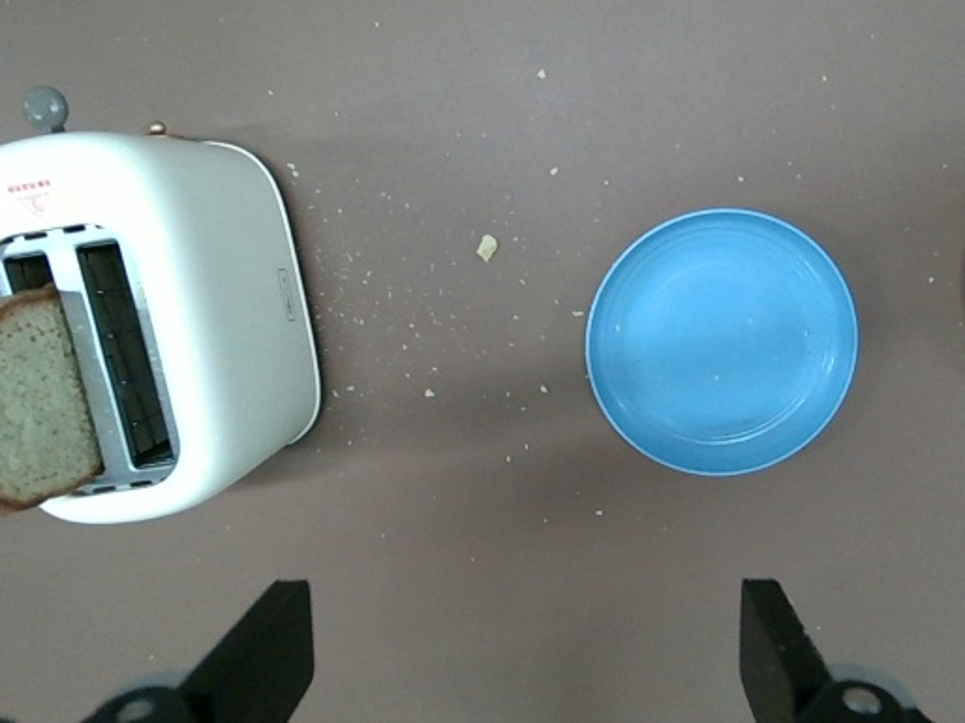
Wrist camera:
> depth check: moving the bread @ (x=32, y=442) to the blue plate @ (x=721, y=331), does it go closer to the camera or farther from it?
farther
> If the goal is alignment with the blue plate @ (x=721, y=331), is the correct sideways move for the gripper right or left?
right
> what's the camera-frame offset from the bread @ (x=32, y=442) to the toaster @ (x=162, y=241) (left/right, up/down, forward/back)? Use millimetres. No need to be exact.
right by 58, up by 106 and forward by 17
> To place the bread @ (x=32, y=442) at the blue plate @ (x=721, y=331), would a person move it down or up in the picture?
up
